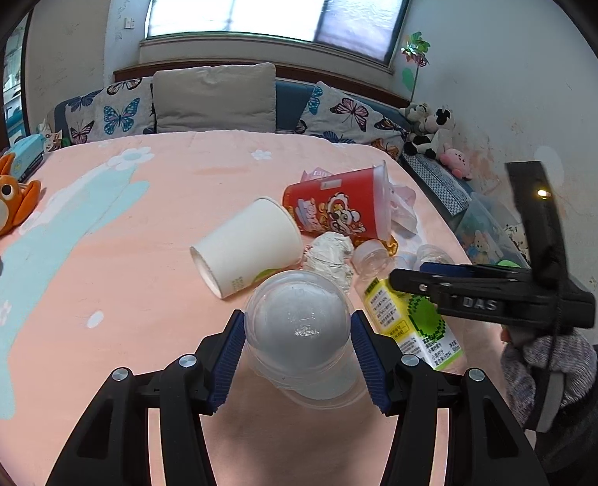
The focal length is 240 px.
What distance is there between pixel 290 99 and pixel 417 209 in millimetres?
958

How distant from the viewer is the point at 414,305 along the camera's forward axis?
19.2 cm

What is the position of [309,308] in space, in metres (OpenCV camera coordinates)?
(0.005, 0.031, 0.111)

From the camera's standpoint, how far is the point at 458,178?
1046mm

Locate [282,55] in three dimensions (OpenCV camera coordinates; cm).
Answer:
(-11.8, -142.4, 140.6)

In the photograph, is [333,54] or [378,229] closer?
[378,229]

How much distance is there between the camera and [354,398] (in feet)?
0.540

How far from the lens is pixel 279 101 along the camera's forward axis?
3.452ft

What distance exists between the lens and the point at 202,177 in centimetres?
33.8

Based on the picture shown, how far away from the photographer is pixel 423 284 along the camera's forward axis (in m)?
0.159

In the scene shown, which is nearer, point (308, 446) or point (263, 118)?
point (308, 446)

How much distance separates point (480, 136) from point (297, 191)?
1.315 metres

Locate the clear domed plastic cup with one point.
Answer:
(299, 329)

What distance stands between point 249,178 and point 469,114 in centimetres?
138.4

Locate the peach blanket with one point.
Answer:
[103, 270]

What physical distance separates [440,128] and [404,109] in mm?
262

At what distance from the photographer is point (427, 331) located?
0.175m

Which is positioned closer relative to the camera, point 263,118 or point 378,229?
point 378,229

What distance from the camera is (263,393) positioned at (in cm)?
15.5
